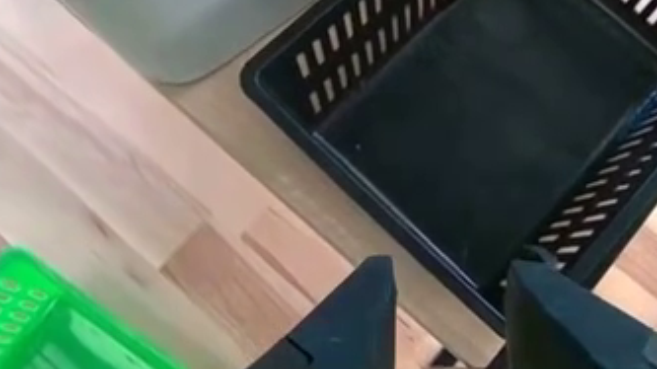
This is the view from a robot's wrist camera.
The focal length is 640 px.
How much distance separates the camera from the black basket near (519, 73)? about 240 mm
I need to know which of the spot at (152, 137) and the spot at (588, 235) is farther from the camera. the spot at (152, 137)
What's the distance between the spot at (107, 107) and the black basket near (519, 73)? about 269 mm
